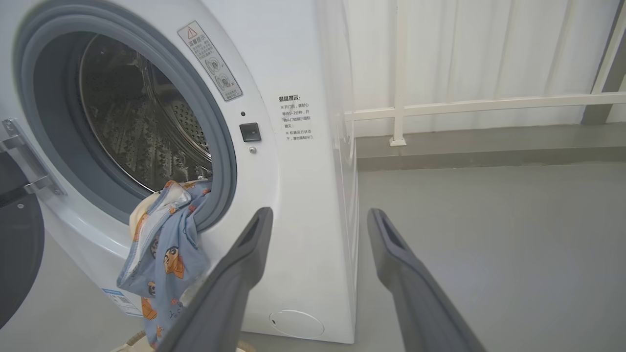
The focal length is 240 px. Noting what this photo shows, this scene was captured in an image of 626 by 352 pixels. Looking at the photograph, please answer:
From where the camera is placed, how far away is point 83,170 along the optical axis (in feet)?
1.28

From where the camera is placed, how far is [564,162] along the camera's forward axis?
88.1cm

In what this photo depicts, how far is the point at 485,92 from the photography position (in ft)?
3.01

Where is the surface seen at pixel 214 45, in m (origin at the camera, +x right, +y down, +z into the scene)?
(-0.101, -0.133, 0.233)

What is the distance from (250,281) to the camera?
0.07 m

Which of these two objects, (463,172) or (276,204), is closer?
(276,204)

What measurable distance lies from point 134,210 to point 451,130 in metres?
1.21

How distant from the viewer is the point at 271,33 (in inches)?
8.05

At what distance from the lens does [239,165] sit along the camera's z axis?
306 millimetres

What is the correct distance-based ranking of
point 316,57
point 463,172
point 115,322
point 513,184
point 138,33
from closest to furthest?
point 316,57
point 138,33
point 115,322
point 513,184
point 463,172

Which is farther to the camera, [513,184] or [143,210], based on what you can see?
[513,184]

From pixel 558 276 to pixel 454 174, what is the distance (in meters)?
0.48

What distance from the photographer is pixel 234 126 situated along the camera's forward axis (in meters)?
0.28

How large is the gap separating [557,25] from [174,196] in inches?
50.04

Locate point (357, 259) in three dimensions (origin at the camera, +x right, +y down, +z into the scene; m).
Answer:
(0.114, 0.219, 0.636)

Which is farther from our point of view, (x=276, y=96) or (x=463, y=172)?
(x=463, y=172)

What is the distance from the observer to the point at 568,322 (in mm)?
440

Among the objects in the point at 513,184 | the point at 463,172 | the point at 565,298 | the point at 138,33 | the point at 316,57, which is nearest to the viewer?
the point at 316,57

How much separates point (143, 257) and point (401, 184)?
2.790ft

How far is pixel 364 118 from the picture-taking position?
1014 mm

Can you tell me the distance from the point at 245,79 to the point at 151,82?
0.51m

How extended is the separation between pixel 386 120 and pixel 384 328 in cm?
82.2

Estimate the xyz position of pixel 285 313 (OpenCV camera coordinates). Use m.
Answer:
(-0.054, 0.249, 0.435)
